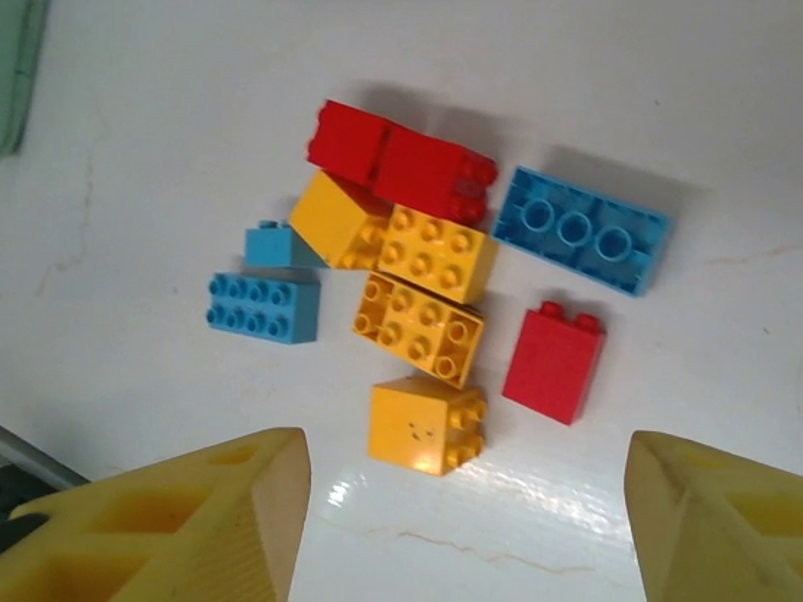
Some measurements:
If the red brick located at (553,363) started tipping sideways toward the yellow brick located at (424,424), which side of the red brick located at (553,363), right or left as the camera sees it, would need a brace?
left
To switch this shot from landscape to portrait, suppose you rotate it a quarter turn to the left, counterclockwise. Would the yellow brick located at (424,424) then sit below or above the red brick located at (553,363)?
below
